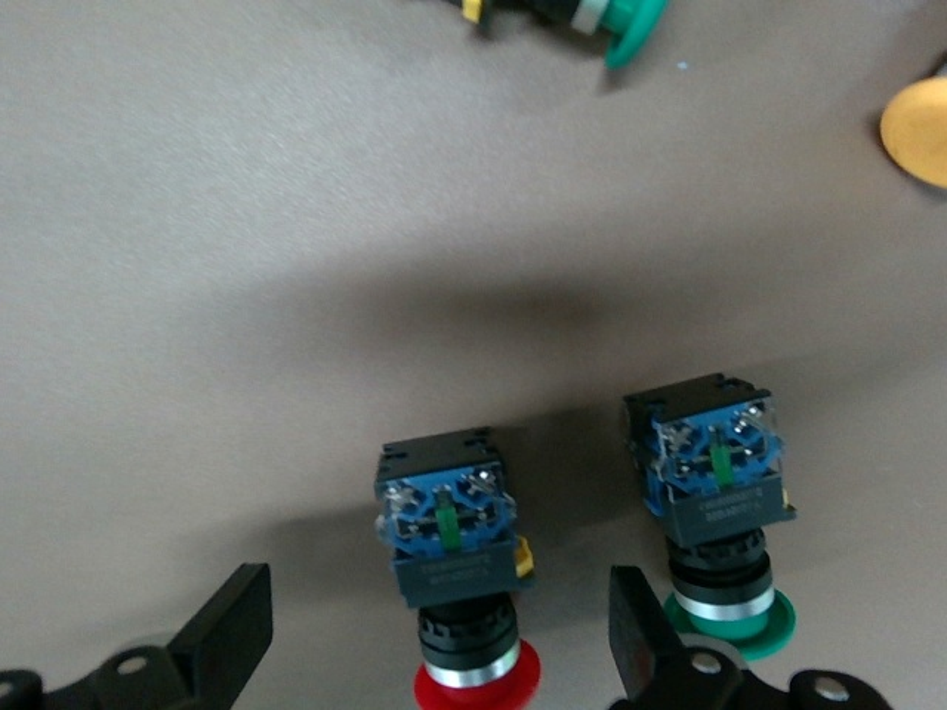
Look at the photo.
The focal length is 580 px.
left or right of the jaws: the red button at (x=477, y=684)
right
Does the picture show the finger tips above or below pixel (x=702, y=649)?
above
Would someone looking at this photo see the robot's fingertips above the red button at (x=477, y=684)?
yes
